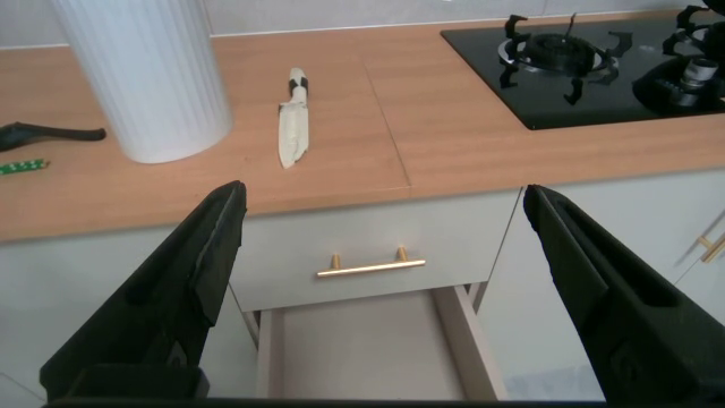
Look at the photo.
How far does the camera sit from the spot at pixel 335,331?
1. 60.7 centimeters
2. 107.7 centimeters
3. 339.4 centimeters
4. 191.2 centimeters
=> 1.
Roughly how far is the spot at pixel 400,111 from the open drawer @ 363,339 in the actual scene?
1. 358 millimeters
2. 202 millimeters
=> 1.
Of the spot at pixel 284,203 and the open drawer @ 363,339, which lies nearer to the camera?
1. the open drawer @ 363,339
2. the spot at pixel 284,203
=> 2.
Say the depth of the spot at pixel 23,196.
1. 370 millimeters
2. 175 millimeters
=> 1.
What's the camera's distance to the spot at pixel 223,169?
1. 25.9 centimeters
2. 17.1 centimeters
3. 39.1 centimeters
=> 3.
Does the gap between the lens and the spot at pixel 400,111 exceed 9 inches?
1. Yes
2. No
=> 1.
